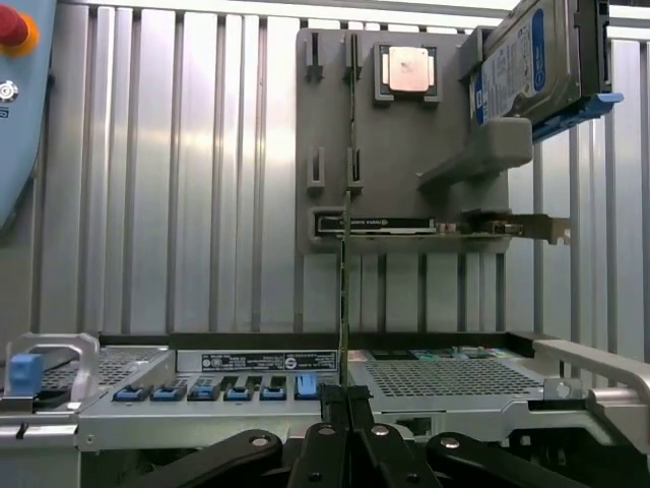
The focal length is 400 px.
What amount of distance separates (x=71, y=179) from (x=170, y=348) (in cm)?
18.1

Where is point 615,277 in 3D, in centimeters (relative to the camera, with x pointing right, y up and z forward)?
(30.2, -2.9, 40.9)

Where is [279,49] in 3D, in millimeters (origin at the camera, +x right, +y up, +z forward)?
(-43, 193, 385)

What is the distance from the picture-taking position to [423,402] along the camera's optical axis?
229mm

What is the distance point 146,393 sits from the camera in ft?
0.76

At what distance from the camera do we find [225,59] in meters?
0.38

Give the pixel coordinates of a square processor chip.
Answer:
[409,68]

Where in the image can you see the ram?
[346, 253]

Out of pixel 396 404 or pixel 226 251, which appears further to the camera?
pixel 226 251

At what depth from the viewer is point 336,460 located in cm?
9.1

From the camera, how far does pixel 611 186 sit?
41.1 centimetres

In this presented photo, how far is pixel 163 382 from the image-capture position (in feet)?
1.02

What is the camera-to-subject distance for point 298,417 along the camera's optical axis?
0.21m

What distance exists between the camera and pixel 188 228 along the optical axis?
374 millimetres

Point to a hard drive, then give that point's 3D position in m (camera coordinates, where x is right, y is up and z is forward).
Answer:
(529, 66), at (0.149, 0.132, 0.287)

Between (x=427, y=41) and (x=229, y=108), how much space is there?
8.06 inches

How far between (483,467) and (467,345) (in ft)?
0.99

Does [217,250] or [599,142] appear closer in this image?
[217,250]

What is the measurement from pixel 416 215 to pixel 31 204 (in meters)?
0.35

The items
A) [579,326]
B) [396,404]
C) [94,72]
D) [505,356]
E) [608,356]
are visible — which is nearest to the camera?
[396,404]
